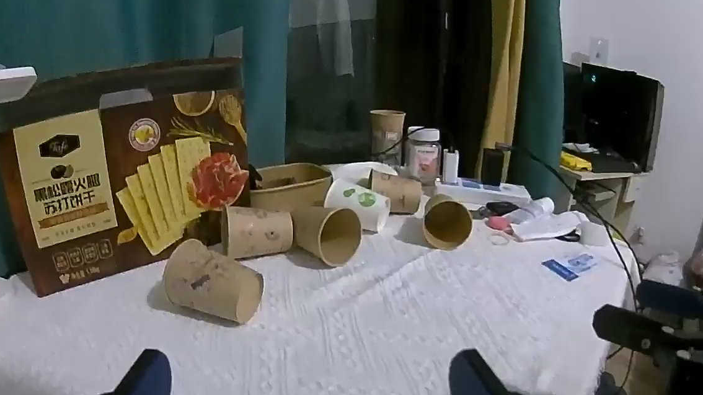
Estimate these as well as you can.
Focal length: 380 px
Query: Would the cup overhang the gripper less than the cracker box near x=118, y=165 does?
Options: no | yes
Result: yes
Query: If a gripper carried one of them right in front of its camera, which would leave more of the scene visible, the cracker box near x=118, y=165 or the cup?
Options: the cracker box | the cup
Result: the cup
